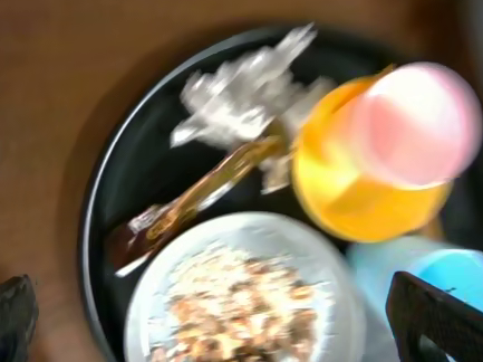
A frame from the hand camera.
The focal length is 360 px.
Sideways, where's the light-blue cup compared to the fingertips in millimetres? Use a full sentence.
The left/right gap between the gripper fingers and the light-blue cup measures 169 mm right.
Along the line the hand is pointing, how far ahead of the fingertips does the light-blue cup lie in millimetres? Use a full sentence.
Along the gripper's pointing direction, the light-blue cup lies ahead of the fingertips by 122 mm.
